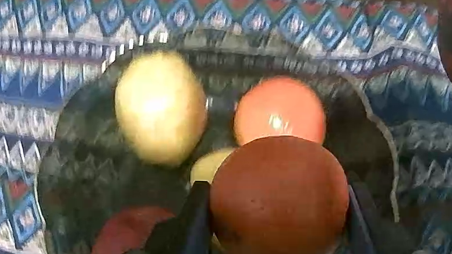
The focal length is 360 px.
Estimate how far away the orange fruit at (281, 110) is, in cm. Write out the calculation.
True span: about 6.3 cm
Opposite edges: (235, 112), (323, 109)
Apparent span = sqrt((323 - 235)^2 + (112 - 109)^2) = 88 px
Depth = focal length * true span / apparent span = 360 * 6.3 / 88 = 25.8 cm
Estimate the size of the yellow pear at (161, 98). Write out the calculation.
True span: about 8.0 cm
Opposite edges: (161, 51), (161, 165)
Apparent span = 165 - 51 = 114 px
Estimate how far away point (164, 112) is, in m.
0.226
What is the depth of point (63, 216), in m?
0.204
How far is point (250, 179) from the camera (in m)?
0.101
